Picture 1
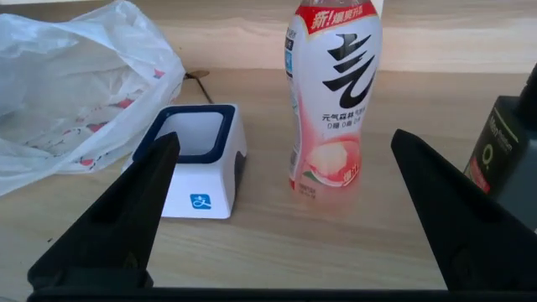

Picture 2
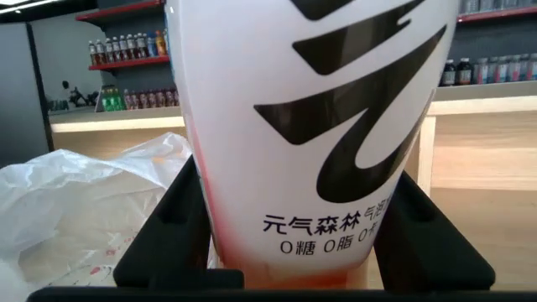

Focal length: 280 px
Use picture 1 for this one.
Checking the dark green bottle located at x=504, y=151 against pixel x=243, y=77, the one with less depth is the dark green bottle located at x=504, y=151.
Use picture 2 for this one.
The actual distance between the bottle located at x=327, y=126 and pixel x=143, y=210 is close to 52 cm.
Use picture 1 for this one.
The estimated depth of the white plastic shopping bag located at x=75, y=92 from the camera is 50 cm.
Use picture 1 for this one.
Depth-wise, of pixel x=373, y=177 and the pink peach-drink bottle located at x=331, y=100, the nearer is the pink peach-drink bottle located at x=331, y=100.
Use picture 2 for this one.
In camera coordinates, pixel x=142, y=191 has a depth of 50 cm.
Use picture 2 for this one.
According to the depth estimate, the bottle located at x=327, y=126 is 6 cm from the camera.
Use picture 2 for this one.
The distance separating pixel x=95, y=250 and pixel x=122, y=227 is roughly 6 cm.
